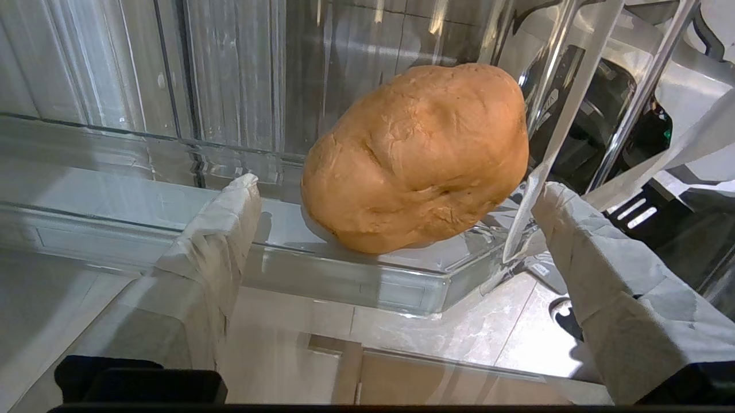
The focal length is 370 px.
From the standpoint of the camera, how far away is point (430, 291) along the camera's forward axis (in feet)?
0.528

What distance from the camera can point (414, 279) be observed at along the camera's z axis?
0.520ft

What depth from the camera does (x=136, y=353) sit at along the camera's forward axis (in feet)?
0.222

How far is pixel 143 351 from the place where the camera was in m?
0.068

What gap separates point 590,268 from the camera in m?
0.097

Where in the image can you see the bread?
(417, 157)
